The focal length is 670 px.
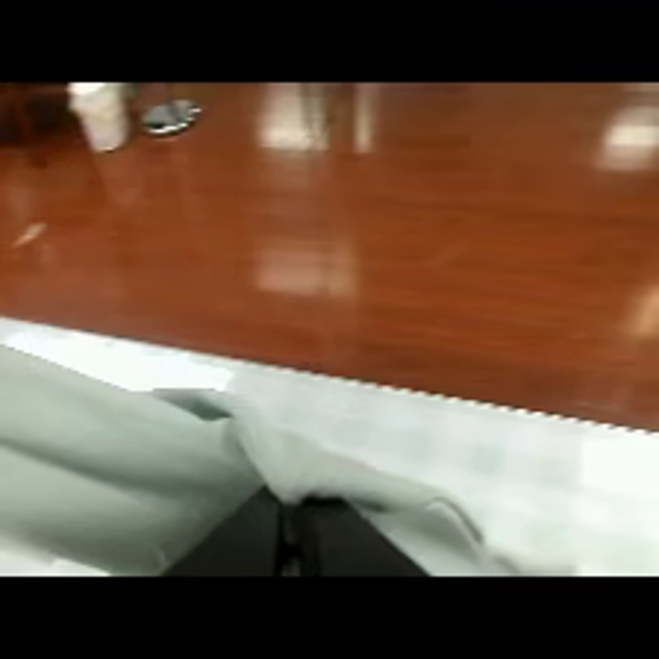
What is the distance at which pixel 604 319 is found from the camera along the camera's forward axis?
2.487 ft

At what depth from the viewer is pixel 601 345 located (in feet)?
2.410

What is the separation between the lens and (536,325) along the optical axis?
0.768 m

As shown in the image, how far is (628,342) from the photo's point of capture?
2.400 ft

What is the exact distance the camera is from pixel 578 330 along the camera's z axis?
75.3cm

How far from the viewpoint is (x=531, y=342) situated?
0.752m

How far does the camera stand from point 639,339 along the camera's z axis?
2.401ft

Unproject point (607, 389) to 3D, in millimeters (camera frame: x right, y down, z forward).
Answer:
(332, 24, 697)

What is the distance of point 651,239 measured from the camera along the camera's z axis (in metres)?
0.829

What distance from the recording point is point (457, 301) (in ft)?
2.661
